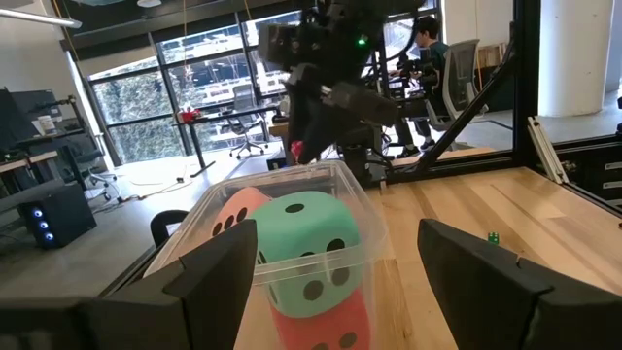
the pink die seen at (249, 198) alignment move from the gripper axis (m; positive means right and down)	-0.08, 0.08
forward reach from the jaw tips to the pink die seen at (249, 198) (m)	0.20
